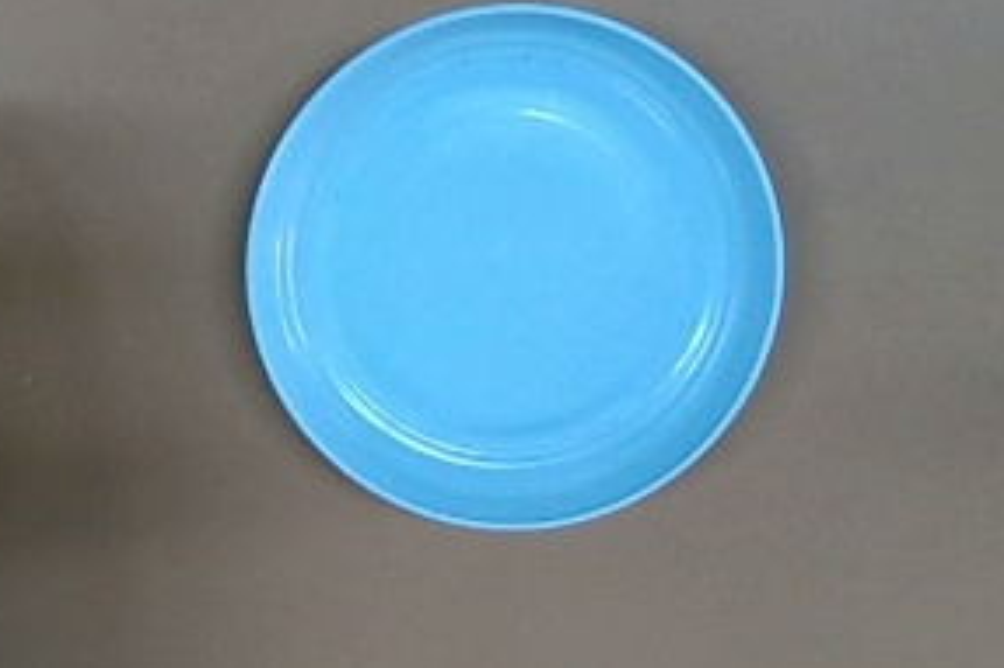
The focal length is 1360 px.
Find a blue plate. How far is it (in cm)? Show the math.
Location: (515, 239)
Edge pixels: (246, 265), (781, 265)
Size in the image = 781 - 246 = 535 px
Actual size ~ 19.9 cm
Depth = focal length * actual size / size in the image = 1360 * 19.9 / 535 = 50.6 cm
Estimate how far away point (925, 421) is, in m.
0.531
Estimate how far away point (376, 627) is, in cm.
55.0
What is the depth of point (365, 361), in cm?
52.2
